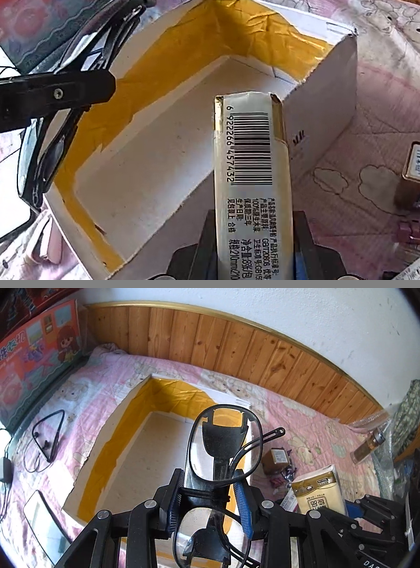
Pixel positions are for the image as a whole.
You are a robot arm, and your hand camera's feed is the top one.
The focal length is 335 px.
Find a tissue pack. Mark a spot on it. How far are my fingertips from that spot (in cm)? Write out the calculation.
Where the fingertips would meet: at (257, 226), depth ≈ 12.9 cm
Tissue pack: at (252, 195), depth ≈ 10.0 cm
Ahead = object depth - fingertip depth = 10.0 - 12.9 = -2.9 cm
Right of the fingertips ≈ -0.2 cm
Down from the fingertips ≈ -1.8 cm
Straight-line distance = √(ahead² + right² + down²) = √((-2.9)² + (-0.2)² + (-1.8)²) = 3.4 cm
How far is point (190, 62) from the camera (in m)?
0.451
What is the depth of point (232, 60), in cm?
48.3
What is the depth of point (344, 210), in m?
0.311
